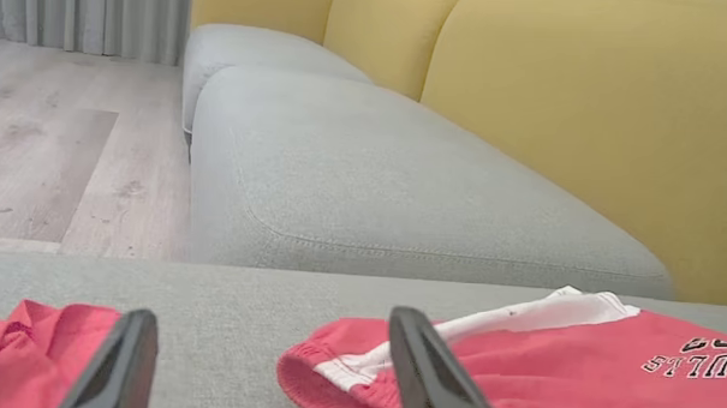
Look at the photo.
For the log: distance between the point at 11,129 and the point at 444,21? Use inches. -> about 52.6 inches
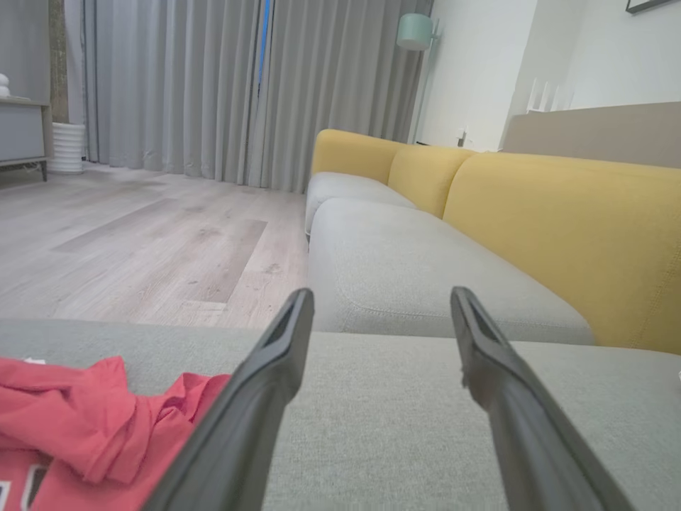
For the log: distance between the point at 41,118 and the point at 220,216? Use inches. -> about 49.7 inches
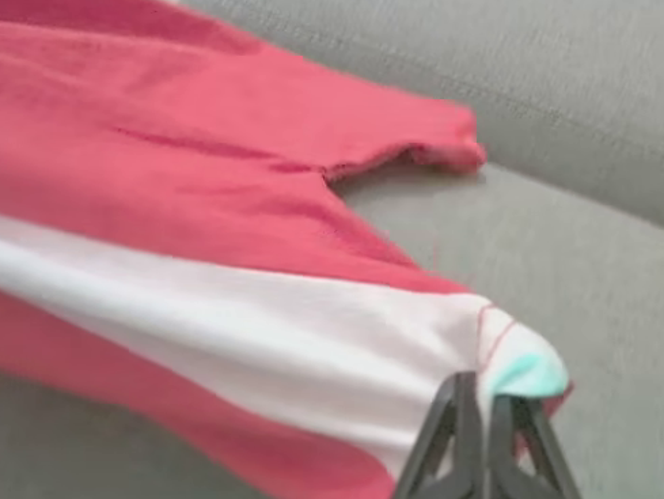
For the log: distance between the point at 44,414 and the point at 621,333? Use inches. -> about 7.5 inches
